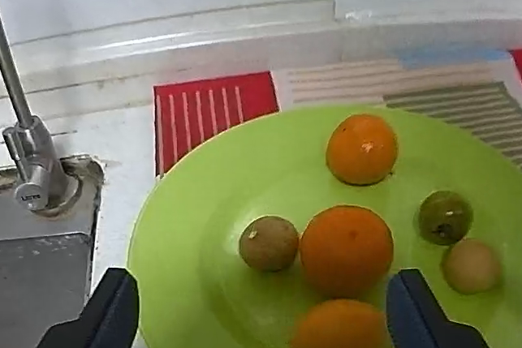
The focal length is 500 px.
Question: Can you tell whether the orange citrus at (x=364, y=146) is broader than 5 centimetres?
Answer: no

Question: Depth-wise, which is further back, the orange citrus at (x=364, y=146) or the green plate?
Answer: the orange citrus

